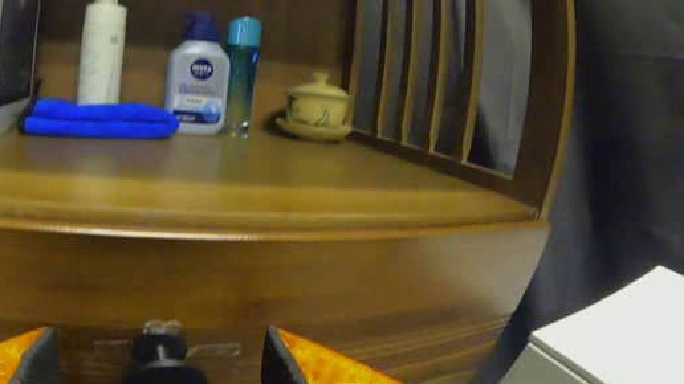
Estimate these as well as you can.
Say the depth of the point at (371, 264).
Around 0.223m
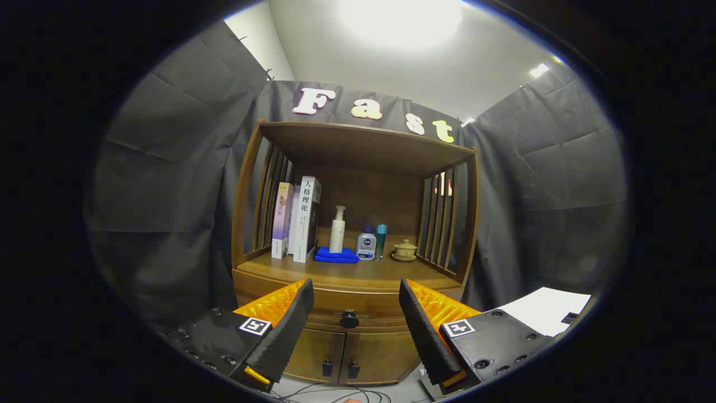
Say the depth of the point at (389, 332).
Around 0.314m
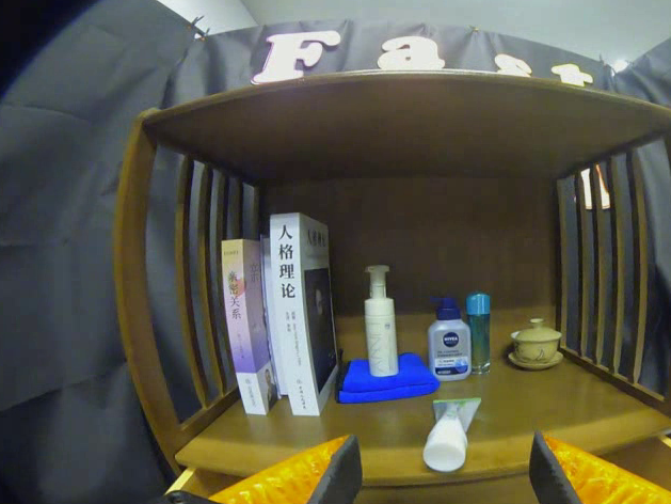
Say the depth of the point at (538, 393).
Around 0.351m
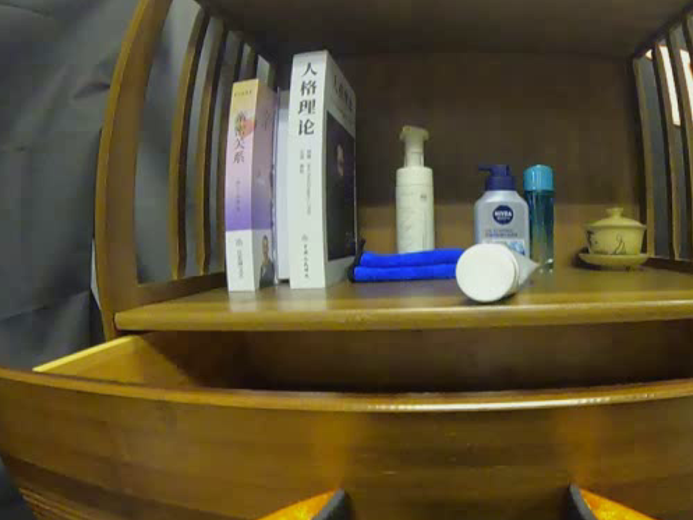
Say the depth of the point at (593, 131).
Around 0.565m
